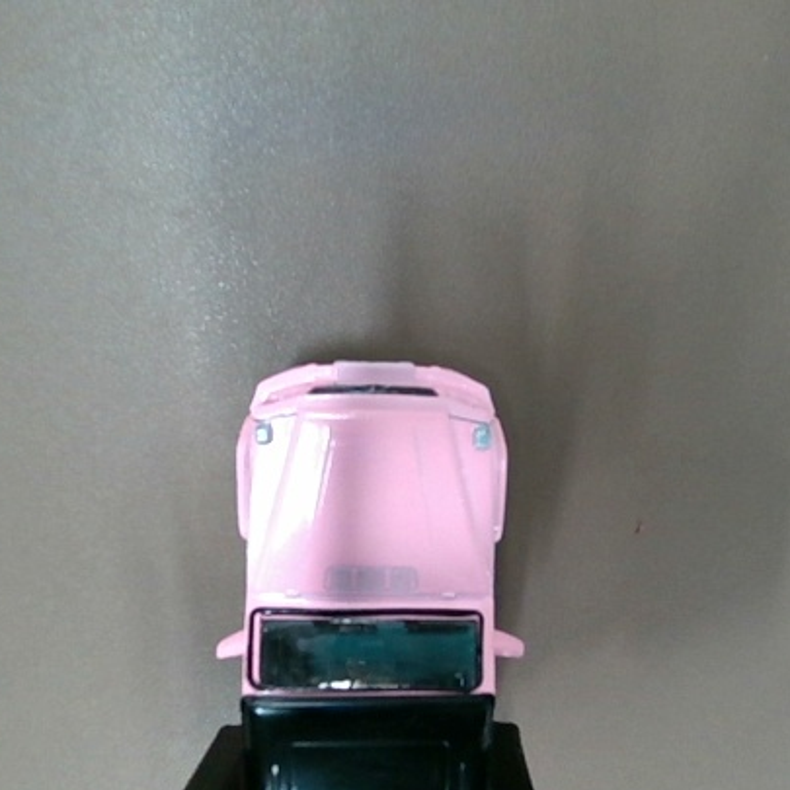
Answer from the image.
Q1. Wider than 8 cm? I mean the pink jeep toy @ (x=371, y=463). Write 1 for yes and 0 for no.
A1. 0

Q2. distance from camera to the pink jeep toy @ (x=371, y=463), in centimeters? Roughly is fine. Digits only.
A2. 13

